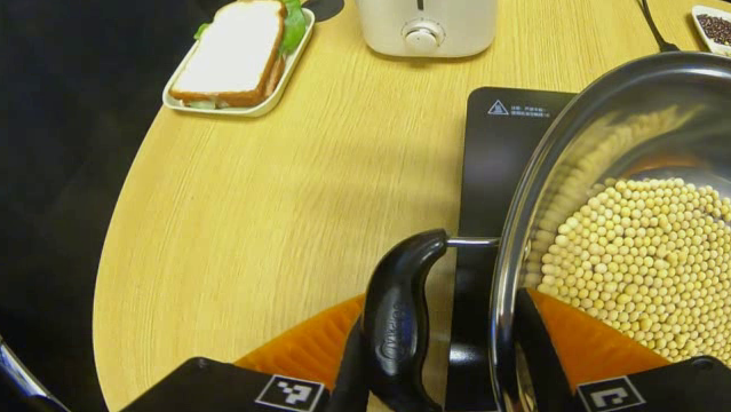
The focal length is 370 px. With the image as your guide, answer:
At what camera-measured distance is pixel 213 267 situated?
0.27 m

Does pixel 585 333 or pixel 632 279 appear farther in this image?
pixel 632 279

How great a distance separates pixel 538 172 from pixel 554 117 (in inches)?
4.47

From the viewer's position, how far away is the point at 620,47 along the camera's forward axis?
0.908 feet

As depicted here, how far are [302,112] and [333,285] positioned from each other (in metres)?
0.16

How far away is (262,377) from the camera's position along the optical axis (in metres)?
0.09

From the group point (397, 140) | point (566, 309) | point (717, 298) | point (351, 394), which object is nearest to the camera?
point (351, 394)

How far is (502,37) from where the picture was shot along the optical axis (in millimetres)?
306

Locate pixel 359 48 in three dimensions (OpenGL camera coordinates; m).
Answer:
(-0.012, 0.169, -0.324)

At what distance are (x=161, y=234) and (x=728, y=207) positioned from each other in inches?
16.97

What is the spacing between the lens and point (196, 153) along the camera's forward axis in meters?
0.31

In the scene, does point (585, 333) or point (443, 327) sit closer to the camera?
point (585, 333)

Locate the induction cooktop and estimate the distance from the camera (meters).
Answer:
[494, 149], 0.209 meters

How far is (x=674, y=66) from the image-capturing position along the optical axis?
11.7 cm

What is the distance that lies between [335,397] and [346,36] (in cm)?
35.2

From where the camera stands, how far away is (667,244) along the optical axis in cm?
15.8

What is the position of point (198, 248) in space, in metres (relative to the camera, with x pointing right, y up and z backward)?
(-0.136, -0.044, -0.275)

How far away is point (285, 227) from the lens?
10.55 inches
